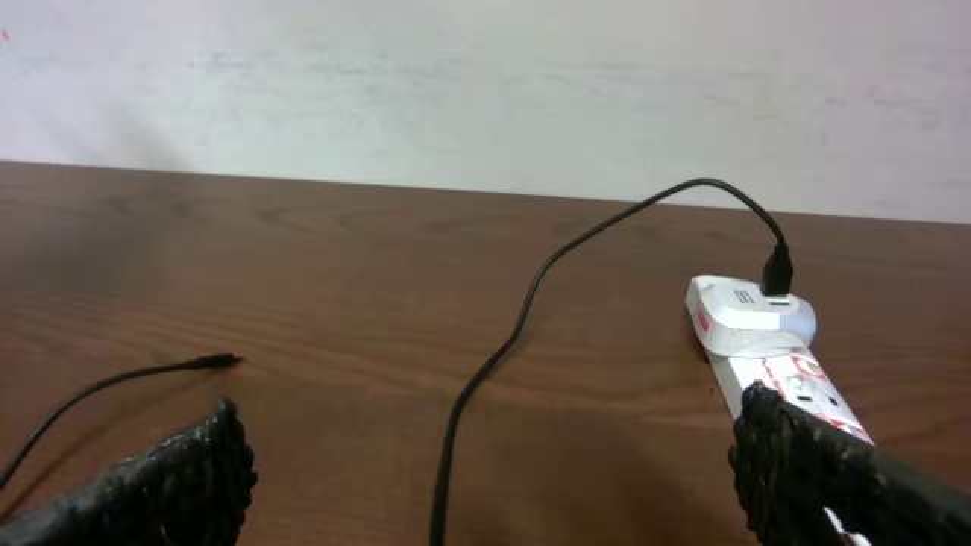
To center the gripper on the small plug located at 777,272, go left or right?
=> Right
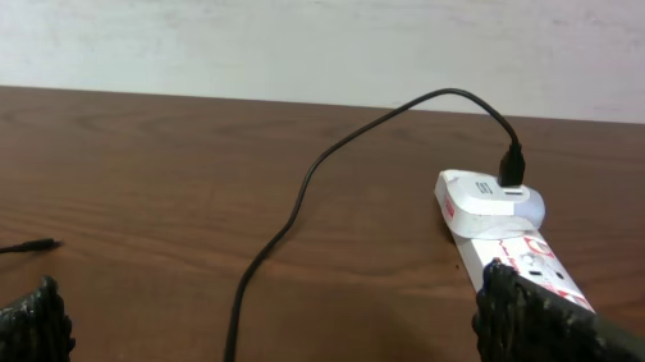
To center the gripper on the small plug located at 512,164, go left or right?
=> Right
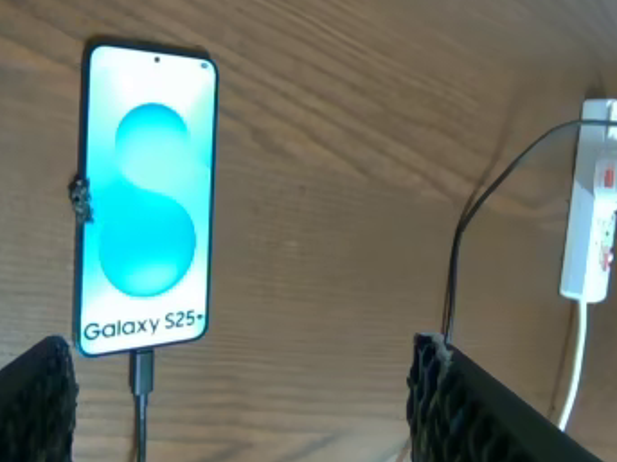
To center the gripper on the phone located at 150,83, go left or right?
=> Left
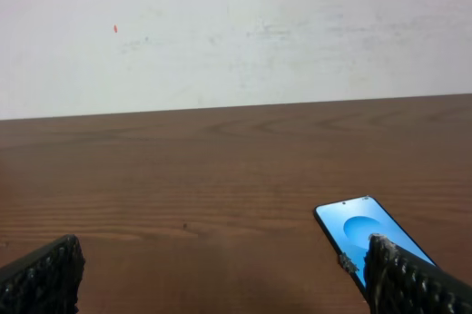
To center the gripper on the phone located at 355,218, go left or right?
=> Right
